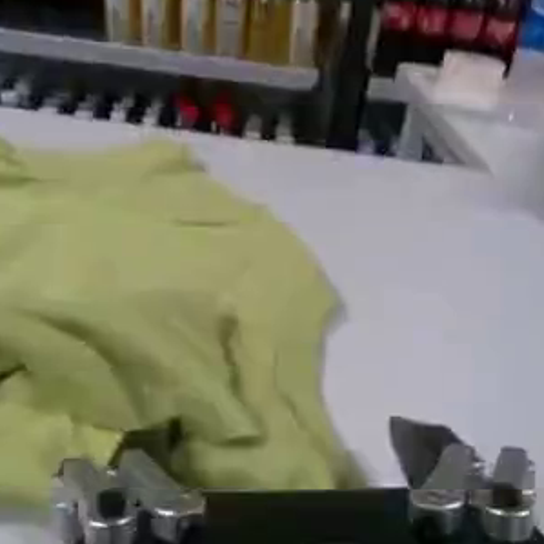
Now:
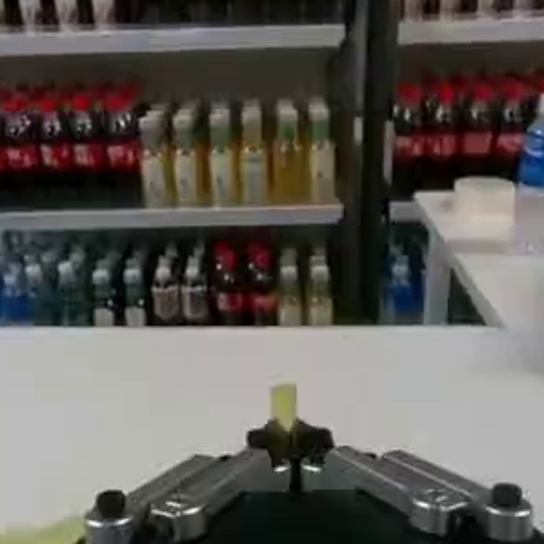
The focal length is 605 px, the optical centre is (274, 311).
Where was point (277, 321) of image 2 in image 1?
hidden
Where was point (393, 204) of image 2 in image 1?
[373, 80]
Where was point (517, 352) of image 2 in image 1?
[507, 195]
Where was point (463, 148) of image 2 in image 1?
[451, 28]
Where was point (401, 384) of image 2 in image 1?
[389, 202]
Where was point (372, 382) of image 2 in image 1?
[359, 197]
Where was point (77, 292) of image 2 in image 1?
hidden
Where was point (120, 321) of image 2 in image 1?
hidden
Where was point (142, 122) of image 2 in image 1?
out of view
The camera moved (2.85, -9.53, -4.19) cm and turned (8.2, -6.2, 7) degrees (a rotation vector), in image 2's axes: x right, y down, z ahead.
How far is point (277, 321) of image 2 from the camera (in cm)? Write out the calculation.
Same point in image 1: hidden, so can't triangulate
Depth by eye: about 140.7 cm
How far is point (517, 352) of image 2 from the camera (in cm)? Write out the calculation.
Same point in image 1: (507, 195)
Lens distortion: small
Corrected for the turn = (507, 195) rotated by (-8.2, 6.2, -7) degrees = (568, 247)
Disparity in y = 247 - 352 = -105 px
Pixels from centre = 247 - 311 = -64 px
Depth = (focal length * move down - pixels from centre * move ahead) / disparity = (605 * (-9.53) - (-64) * (-4.19)) / (-105) = (-5765.65 - 268.16) / (-105) = -6033.81 / (-105) = 57.5 cm
